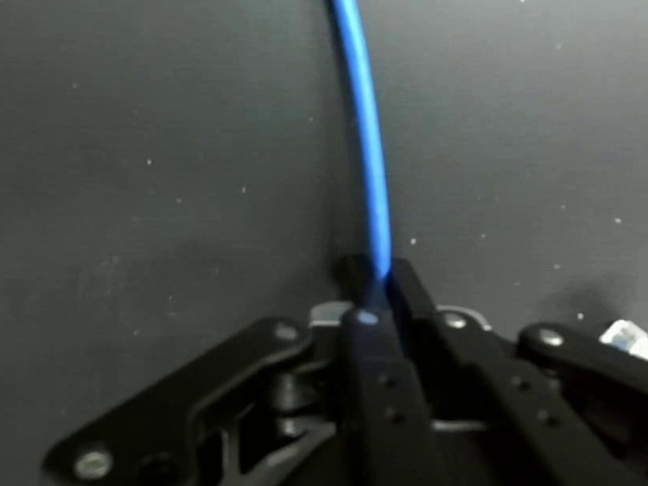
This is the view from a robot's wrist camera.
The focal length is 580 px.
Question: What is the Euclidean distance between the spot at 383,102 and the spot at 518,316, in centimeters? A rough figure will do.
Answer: Roughly 8 centimeters in a straight line.

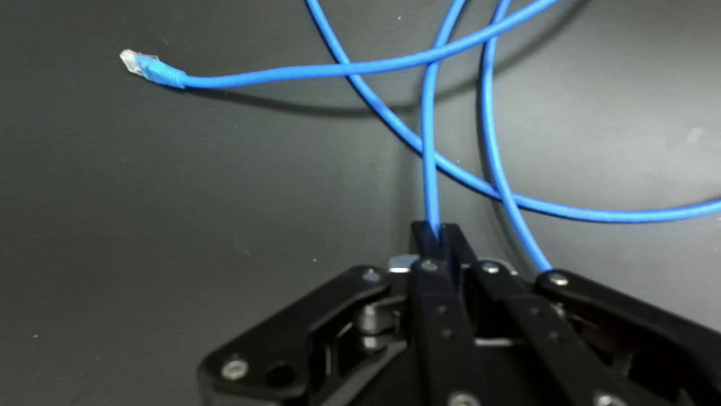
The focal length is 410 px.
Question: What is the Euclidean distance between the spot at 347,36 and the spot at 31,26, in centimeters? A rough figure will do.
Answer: Roughly 21 centimeters in a straight line.

